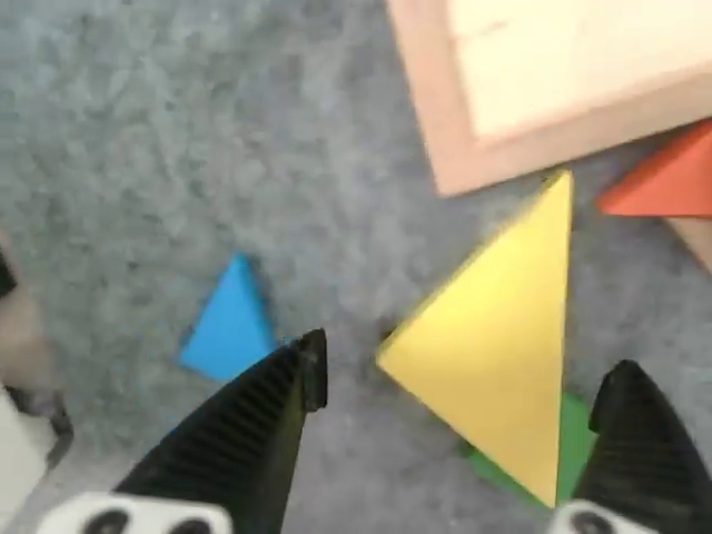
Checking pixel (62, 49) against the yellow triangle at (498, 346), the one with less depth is pixel (62, 49).
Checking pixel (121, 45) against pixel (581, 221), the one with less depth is pixel (121, 45).
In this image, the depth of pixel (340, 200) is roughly 131 mm.
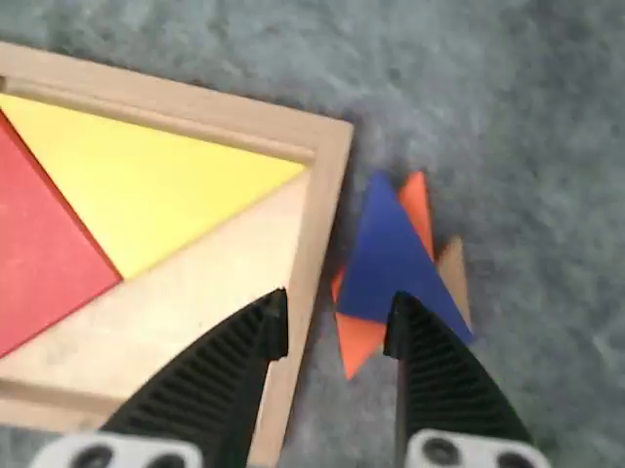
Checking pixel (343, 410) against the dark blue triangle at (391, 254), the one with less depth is the dark blue triangle at (391, 254).
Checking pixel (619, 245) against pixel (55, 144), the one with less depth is pixel (55, 144).
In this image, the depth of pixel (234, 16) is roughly 143 mm.
